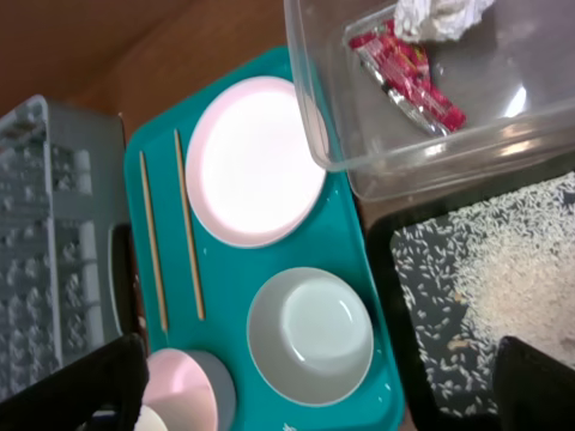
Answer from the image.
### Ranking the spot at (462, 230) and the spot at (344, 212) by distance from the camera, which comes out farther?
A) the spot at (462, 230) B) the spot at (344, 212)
B) the spot at (344, 212)

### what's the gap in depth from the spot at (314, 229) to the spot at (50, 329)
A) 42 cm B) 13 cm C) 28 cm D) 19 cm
D) 19 cm

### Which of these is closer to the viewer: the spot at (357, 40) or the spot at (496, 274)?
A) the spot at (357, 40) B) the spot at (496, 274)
B) the spot at (496, 274)

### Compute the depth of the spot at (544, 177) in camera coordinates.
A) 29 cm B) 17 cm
A) 29 cm

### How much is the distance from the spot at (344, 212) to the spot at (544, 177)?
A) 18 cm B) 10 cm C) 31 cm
A) 18 cm

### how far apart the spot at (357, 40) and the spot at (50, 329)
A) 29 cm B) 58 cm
B) 58 cm

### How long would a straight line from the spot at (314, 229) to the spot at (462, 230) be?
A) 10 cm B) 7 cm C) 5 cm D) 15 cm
D) 15 cm

